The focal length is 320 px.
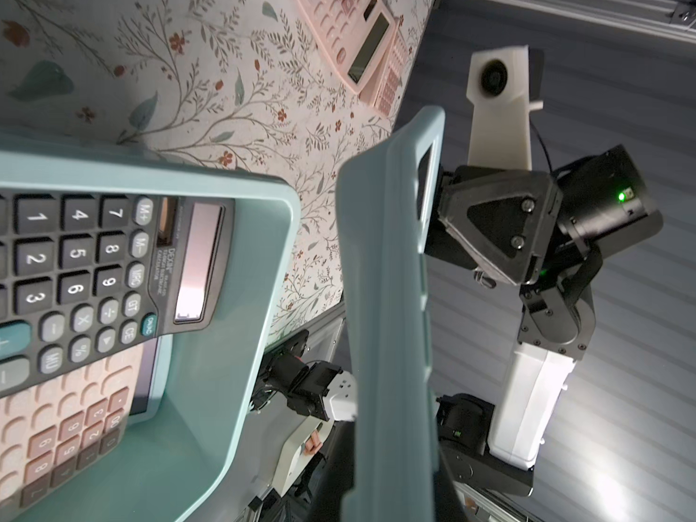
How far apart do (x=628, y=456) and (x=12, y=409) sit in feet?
3.085

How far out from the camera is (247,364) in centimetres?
28.9

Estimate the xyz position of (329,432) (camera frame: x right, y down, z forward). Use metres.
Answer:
(-0.056, 0.524, 1.051)

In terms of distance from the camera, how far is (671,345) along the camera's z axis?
1.805ft

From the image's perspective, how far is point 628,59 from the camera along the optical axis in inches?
20.23

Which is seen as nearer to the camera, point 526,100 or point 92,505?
point 526,100

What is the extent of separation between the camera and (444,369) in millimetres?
784

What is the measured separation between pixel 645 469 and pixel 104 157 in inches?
38.03

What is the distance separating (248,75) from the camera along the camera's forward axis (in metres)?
0.330

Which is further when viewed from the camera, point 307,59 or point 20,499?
point 307,59

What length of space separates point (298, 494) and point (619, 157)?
0.928 feet

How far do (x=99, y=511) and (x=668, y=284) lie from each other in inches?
33.60

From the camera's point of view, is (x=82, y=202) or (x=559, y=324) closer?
(x=82, y=202)

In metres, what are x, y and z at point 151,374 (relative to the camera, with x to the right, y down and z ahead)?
(-0.179, 0.098, 0.314)

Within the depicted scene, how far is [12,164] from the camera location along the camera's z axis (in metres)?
0.108

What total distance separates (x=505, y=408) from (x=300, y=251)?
374mm

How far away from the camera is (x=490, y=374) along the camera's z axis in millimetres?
728

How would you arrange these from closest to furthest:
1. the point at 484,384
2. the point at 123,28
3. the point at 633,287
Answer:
the point at 123,28
the point at 633,287
the point at 484,384

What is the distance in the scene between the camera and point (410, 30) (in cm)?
55.4

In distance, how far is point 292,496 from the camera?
0.068 meters

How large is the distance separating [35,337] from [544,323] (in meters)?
0.359

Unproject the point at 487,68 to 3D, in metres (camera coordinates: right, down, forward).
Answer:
(0.093, -0.120, 0.201)

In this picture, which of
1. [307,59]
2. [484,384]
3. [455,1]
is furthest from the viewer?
[484,384]
